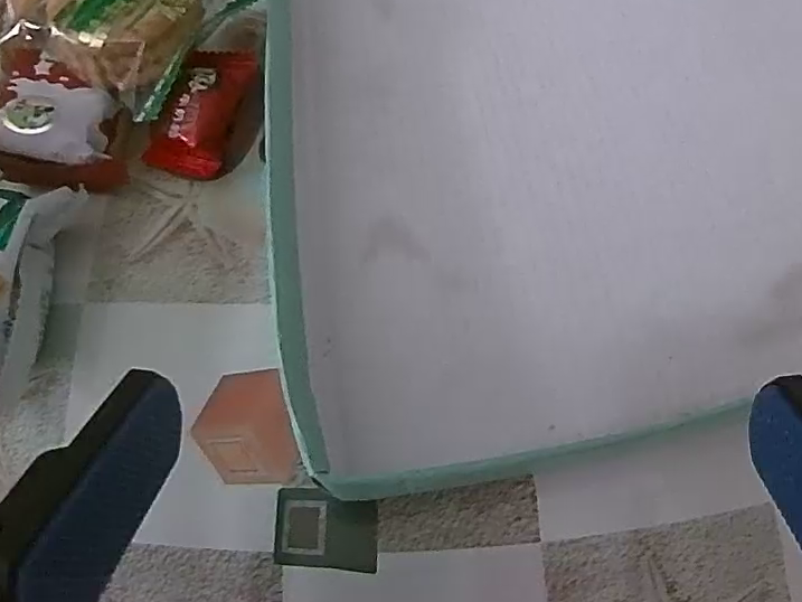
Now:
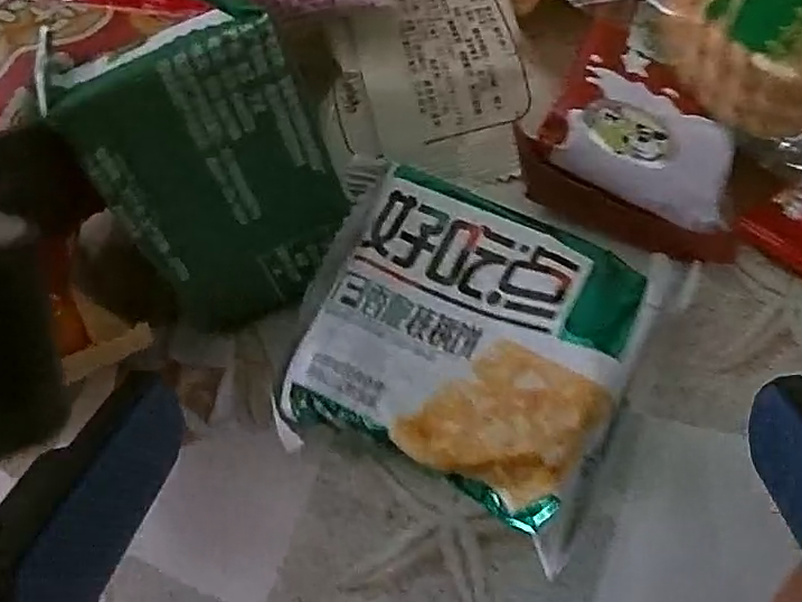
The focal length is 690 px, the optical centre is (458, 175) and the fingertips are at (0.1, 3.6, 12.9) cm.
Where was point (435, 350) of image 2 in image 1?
out of view
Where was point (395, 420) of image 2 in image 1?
out of view
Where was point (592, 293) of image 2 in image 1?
out of view
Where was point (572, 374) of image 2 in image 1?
out of view
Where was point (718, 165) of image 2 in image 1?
[90, 116]
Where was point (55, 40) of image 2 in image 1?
out of view
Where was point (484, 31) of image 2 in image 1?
out of view
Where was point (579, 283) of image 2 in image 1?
out of view
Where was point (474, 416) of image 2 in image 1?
out of view
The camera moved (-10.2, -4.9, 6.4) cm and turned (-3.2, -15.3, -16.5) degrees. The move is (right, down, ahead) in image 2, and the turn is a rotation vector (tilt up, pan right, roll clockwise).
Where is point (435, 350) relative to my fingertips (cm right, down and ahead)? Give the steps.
Same point in image 1: out of view, so can't triangulate
Depth ~ 11.9 cm
Right of the camera = (x - centre x) * depth / focal length = (435 - 458) * 11.9 / 690 = -0.4 cm
Down from the camera = (y - centre y) * depth / focal length = (350 - 175) * 11.9 / 690 = 3.0 cm
Offset = (right, down, depth) - fingertips = (-0.4, 3.0, 11.9) - (0.1, 3.6, 12.9) = (-0.5, -0.6, -1.0) cm
Is that point where the fingertips would close? yes
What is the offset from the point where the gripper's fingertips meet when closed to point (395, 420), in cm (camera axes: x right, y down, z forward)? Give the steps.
Same point in image 1: out of view, so can't triangulate
Depth ~ 11.2 cm
Right of the camera ~ -1.1 cm
Down from the camera ~ 4.2 cm
Offset = (right, down, depth) - fingertips = (-1.1, 4.2, 11.2) - (0.1, 3.6, 12.9) = (-1.2, 0.6, -1.7) cm
Is that point where the fingertips would close? yes
